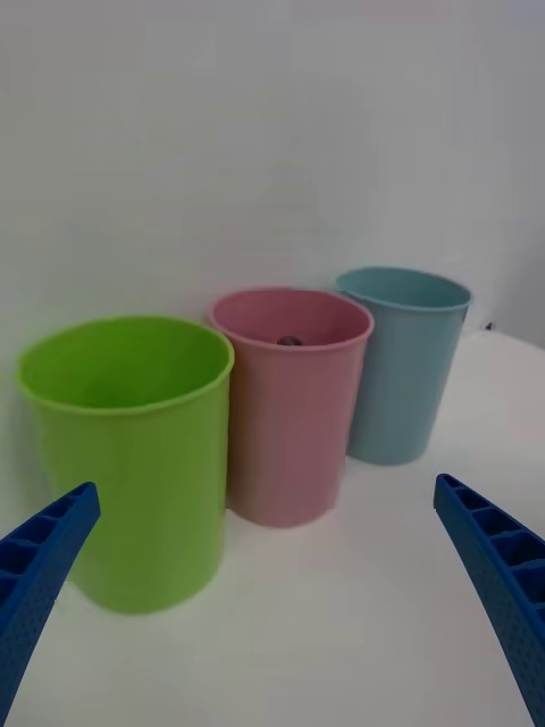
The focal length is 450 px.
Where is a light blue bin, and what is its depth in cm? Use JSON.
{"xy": [411, 349], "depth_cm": 50.8}
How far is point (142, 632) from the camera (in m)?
0.388
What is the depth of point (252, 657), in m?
0.374
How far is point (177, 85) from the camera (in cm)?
38.4
